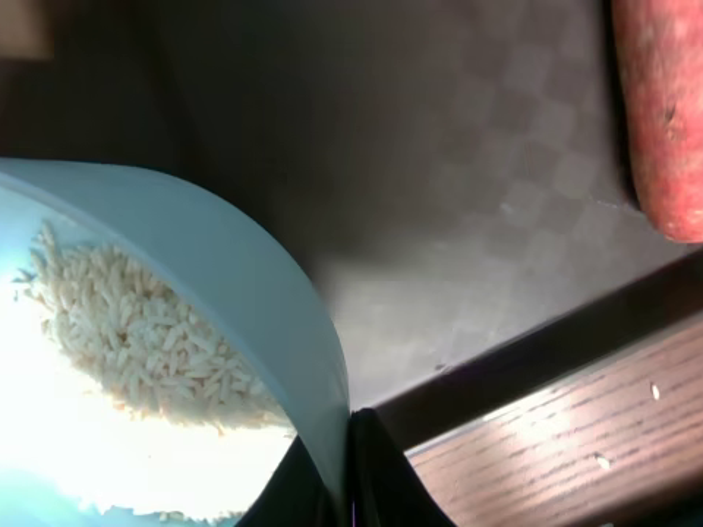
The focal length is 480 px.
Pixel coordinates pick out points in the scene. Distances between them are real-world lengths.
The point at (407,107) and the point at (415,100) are 0.1 in apart.
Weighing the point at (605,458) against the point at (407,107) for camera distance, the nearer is the point at (407,107).
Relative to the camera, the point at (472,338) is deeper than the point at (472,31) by 1.0 in.
